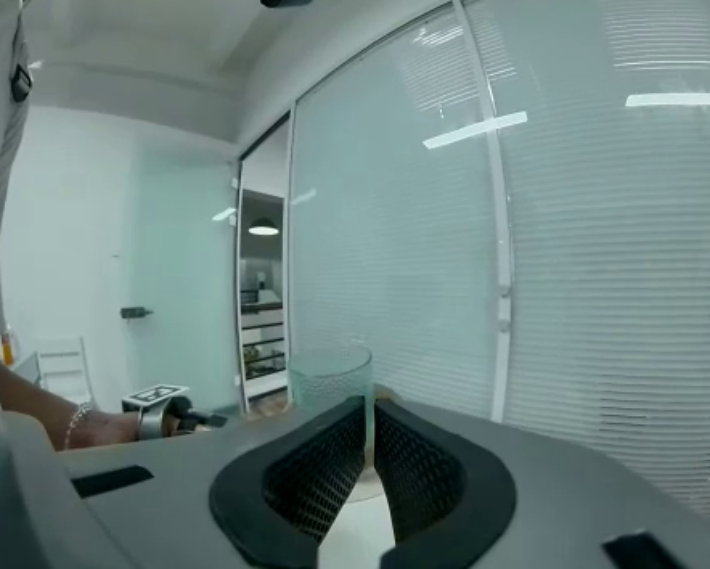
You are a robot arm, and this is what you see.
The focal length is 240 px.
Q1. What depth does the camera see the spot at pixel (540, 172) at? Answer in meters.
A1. approx. 0.526 m

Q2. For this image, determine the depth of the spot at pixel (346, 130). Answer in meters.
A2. approx. 1.038 m

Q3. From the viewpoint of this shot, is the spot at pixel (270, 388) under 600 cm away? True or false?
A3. true

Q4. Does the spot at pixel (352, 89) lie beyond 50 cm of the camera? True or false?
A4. true

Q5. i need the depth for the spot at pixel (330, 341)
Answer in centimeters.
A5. approx. 112.2 cm

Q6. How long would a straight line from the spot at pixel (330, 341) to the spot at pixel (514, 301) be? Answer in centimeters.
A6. approx. 80.0 cm

